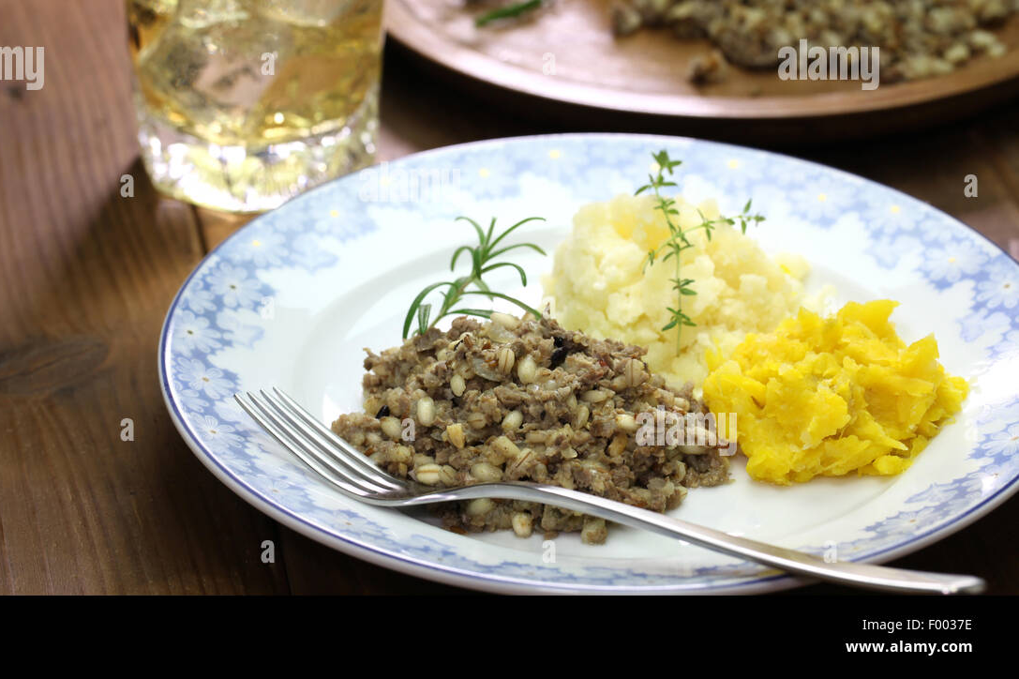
Q1. I'd like the distance from the camera to the fork handle. Use inches.
A1. 18.1

Q2. I'd like the distance from the camera to the mashed potato at (645,296). Use inches.
A2. 21.7

Q3. I'd like the distance from the camera to the crumbled haggis at (527,422). Use inches.
A3. 20.1

Q4. I'd like the distance from the camera to the silver fork. Use inches.
A4. 19.7

Q5. I'd like the distance from the camera to the green herb sprig at (682,235). Use inches.
A5. 21.7

Q6. I'd like the distance from the camera to the point at (77,59). Use inches.
A6. 29.6

Q7. What's the range from the camera to the point at (634,180) (inches)?
A7. 24.5

